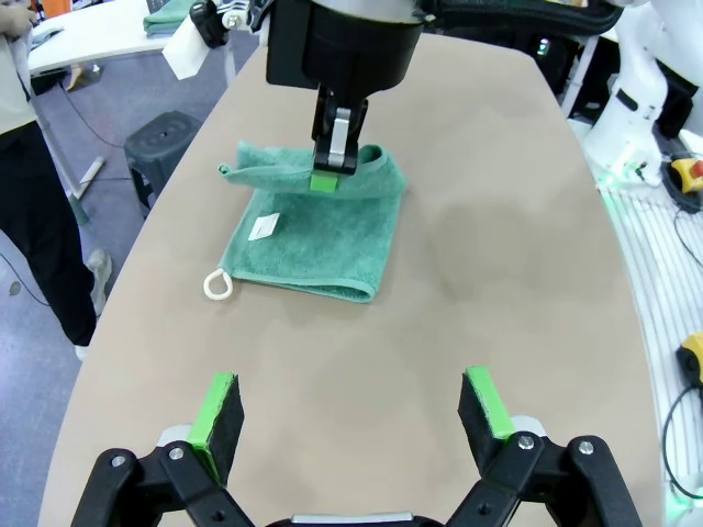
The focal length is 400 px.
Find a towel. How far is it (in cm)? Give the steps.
Location: (313, 236)
Opposite edges: (240, 220), (395, 224)
Apparent size = √((395 − 240)² + (224 − 220)²) = 155 px
Physical size ≈ 17.1 cm
Distance from the camera = focal length × physical size / apparent size = 400 × 17.1 / 155 = 44.1 cm
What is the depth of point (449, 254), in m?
0.418
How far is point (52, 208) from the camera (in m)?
0.816
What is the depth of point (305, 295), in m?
0.383
